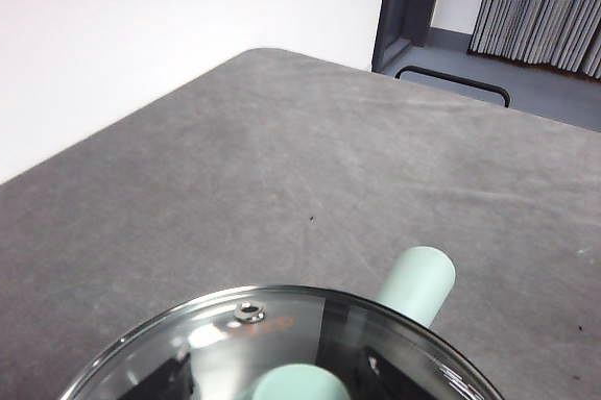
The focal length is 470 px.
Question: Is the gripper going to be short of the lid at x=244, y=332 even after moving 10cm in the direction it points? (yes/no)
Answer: no

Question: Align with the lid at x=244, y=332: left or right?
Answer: left

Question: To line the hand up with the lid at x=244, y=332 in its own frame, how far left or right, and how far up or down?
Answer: left by 1.3cm / down by 2.5cm

